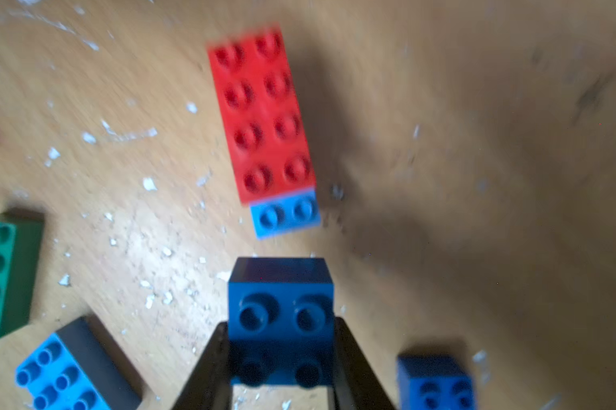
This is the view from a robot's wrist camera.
If I push the light-blue rectangle from its left side, will it move away from the centre or toward the centre of the photo? -> toward the centre
When shrinking the frame from the right edge only, which survives the crop longest, the long red brick at pixel (263, 115) or the light-blue rectangle? -> the light-blue rectangle
Would a camera move just long enough to touch the dark-blue square brick at pixel (281, 310) be too short to touch the light-blue rectangle? -> yes
